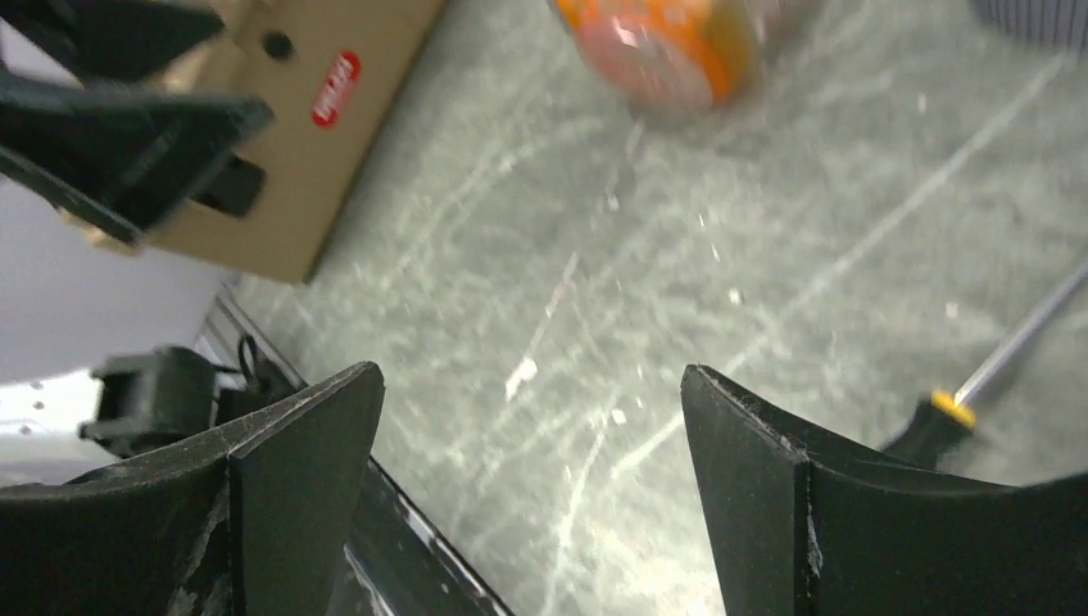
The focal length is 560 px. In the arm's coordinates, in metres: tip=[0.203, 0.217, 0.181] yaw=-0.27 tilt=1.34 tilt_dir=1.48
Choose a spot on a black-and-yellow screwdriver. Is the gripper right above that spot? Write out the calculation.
Black-and-yellow screwdriver: at (942, 422)
Spot straight below the gripper: (757, 451)
Offset right in the picture ≈ 0.079 m
Offset up in the picture ≈ 0.002 m
Picture right, in the arm's axes = (cos(yaw), sin(yaw)) = (cos(-0.27), sin(-0.27)) = (0.964, -0.267)
Picture up, in the arm's axes = (-sin(yaw), cos(yaw)) = (0.267, 0.964)
Move = offset right * picture right + offset up * picture up = 0.079 * (0.964, -0.267) + 0.002 * (0.267, 0.964) = (0.077, -0.019) m
New position = tip + move = (0.203, 0.217) + (0.077, -0.019) = (0.280, 0.198) m
Length of the move = sqrt(0.077^2 + (-0.019)^2) = 0.079 m
Lined up (within 0.02 m)? 0.079 >= 0.02, so no
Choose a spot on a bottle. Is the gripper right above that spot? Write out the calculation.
Bottle: at (678, 50)
Spot straight below the gripper: (757, 451)
Offset right in the picture ≈ 0.011 m (measured parallel to the ground, though from here the point appears left of the landing spot)
Offset up in the picture ≈ 0.201 m
Picture right, in the arm's axes = (cos(yaw), sin(yaw)) = (cos(-0.27), sin(-0.27)) = (0.964, -0.267)
Picture up, in the arm's axes = (-sin(yaw), cos(yaw)) = (0.267, 0.964)
Move = offset right * picture right + offset up * picture up = 0.011 * (0.964, -0.267) + 0.201 * (0.267, 0.964) = (0.064, 0.191) m
New position = tip + move = (0.203, 0.217) + (0.064, 0.191) = (0.267, 0.408) m
Length of the move = sqrt(0.064^2 + 0.191^2) = 0.201 m
Lined up (within 0.02 m)? 0.201 >= 0.02, so no
